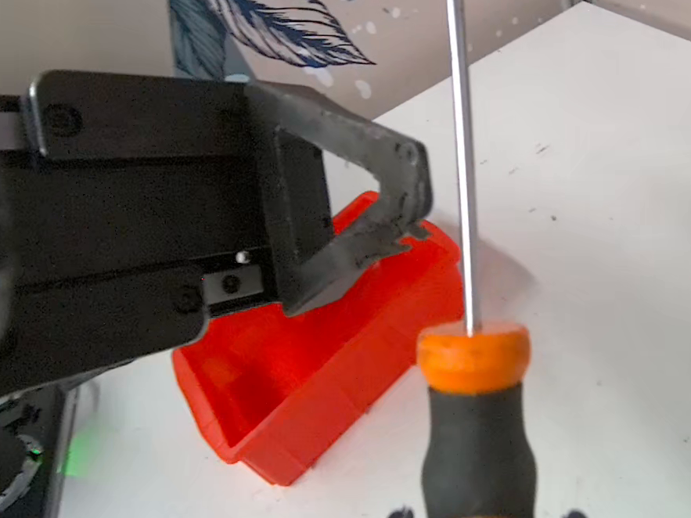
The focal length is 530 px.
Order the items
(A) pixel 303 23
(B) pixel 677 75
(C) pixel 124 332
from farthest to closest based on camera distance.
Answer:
(A) pixel 303 23 → (B) pixel 677 75 → (C) pixel 124 332

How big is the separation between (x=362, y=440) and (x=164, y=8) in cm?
28.7

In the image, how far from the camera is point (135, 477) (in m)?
0.466

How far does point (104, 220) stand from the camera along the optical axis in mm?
157

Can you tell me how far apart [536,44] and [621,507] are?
54.8cm

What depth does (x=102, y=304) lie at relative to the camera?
0.499ft

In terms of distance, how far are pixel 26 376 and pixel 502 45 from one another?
2.431 ft

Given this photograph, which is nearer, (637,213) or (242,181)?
(242,181)

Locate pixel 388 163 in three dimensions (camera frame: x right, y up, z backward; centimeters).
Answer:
(1.1, 2.0, -12.1)

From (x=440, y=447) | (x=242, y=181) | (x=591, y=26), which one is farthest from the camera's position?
(x=591, y=26)

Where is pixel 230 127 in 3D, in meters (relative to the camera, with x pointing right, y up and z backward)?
(-0.031, 0.037, -0.171)

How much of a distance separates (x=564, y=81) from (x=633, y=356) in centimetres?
35.2

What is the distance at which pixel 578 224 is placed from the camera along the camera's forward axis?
40.5 cm

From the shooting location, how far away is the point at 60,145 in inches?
5.83

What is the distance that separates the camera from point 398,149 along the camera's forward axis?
0.118 m

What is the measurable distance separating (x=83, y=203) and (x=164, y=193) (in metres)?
0.019

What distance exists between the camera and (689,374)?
283 millimetres

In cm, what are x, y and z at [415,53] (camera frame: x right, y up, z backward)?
(10.2, 26.9, -72.6)

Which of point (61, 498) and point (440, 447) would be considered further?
point (61, 498)

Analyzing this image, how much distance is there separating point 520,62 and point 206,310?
0.581 metres

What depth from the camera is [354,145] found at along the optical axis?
5.13 inches

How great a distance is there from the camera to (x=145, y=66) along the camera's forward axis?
0.174 metres
